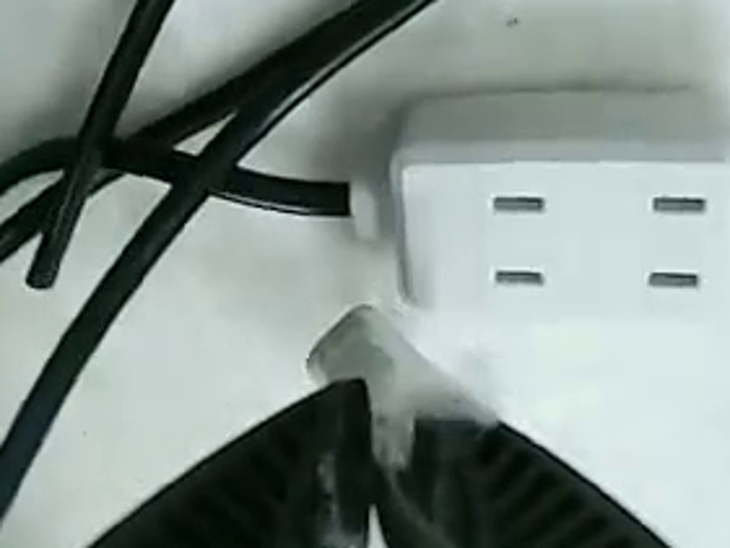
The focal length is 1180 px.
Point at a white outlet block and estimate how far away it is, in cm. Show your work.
Pixel: (565, 198)
Endpoints: (561, 89), (564, 315)
Size in the image = sqrt((564 - 561)**2 + (315 - 89)**2) = 226 px
Physical size ~ 3.3 cm
Depth = focal length * physical size / size in the image = 1180 * 3.3 / 226 = 17.2 cm
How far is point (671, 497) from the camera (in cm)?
21.2
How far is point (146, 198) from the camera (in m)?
0.19
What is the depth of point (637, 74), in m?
0.17
